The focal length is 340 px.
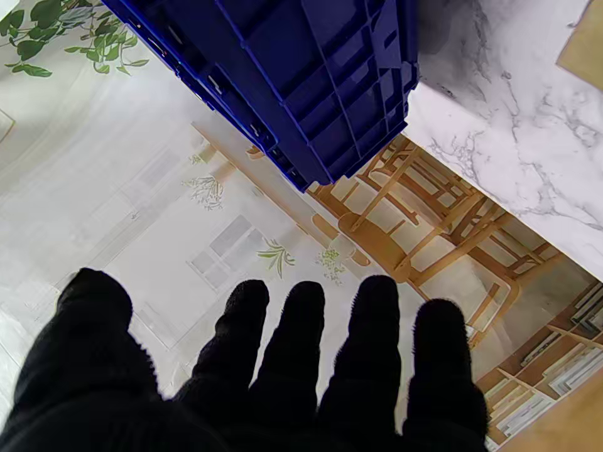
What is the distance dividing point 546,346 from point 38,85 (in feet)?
3.826

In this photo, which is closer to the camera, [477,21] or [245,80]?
[245,80]

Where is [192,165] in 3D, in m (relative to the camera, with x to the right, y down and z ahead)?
(-0.240, -0.132, 0.736)

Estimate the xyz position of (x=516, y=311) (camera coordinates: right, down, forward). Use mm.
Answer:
(385, 156, 658)

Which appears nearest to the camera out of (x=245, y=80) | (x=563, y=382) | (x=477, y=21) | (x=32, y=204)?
(x=245, y=80)

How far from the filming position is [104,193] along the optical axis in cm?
71.0

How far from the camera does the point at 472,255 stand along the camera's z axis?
67.8 cm

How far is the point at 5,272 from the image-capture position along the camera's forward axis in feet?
2.181

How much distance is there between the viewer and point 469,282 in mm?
676

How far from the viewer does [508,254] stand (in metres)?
0.668

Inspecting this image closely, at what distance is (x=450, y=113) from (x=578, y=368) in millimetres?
576

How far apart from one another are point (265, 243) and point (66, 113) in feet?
1.792

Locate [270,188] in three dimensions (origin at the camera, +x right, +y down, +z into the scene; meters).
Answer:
(-0.068, -0.080, 0.731)

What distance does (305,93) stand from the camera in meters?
0.197

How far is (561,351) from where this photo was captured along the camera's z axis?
643mm

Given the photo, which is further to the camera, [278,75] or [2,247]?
[2,247]

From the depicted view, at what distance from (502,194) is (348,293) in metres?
0.351

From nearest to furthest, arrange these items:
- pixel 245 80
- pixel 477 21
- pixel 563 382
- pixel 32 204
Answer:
1. pixel 245 80
2. pixel 477 21
3. pixel 563 382
4. pixel 32 204

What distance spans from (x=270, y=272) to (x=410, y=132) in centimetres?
37.5

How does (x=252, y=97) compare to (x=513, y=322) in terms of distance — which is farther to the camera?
(x=513, y=322)

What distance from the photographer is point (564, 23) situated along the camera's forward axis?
0.627 feet

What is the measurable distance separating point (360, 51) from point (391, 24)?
0.79 inches

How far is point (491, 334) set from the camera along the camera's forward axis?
2.178 ft
